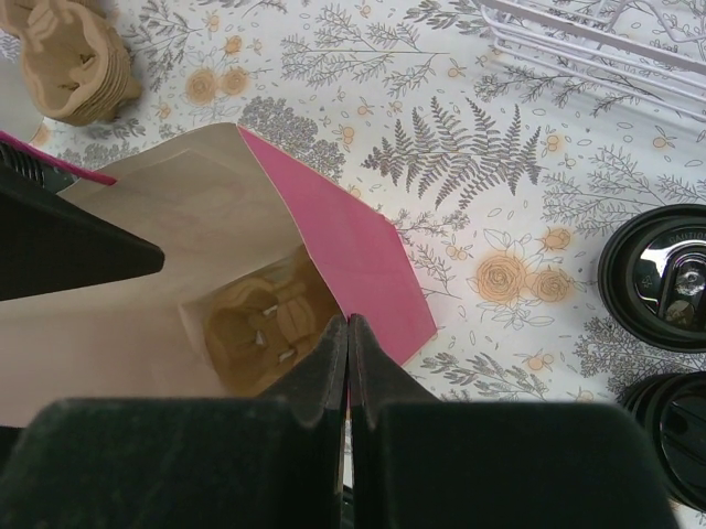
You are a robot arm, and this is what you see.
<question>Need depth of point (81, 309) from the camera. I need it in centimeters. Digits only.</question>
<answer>27.7</answer>
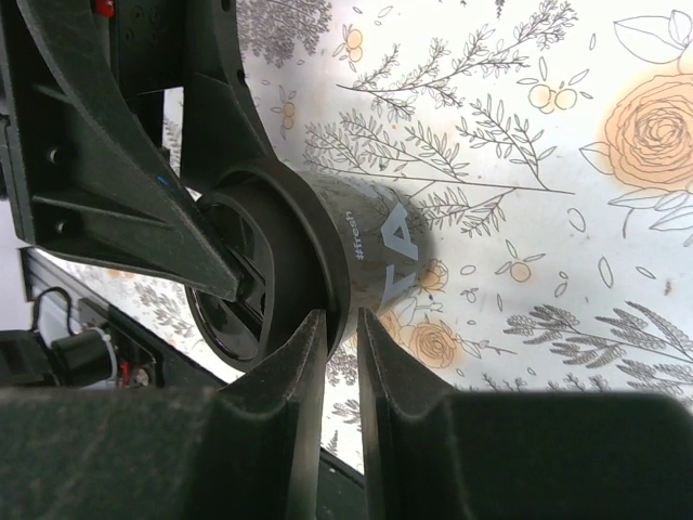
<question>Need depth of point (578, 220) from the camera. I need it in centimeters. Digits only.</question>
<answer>17.9</answer>
